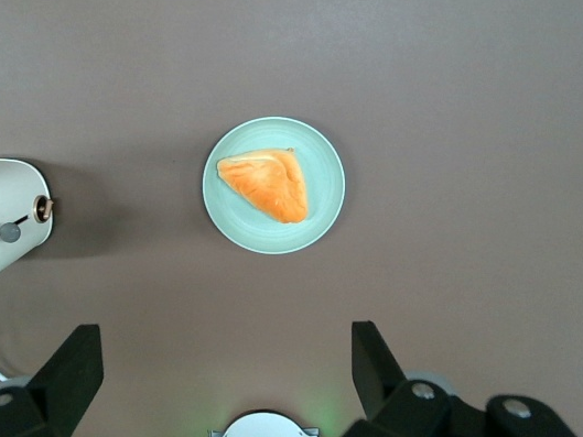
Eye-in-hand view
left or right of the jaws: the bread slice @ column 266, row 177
right
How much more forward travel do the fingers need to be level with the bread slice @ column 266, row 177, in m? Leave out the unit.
0.422
